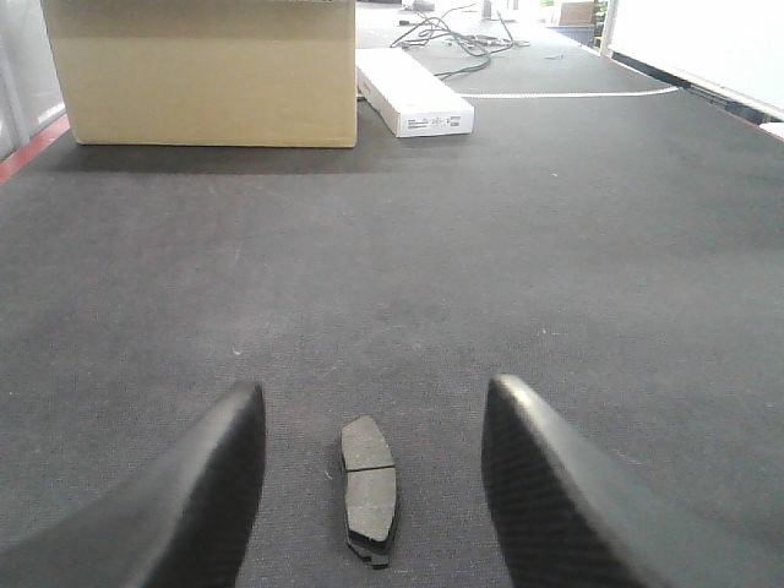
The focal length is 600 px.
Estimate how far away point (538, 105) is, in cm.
126.1
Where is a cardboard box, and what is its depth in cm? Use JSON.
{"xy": [164, 72], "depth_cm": 92.7}
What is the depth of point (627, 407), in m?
0.472
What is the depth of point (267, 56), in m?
0.921
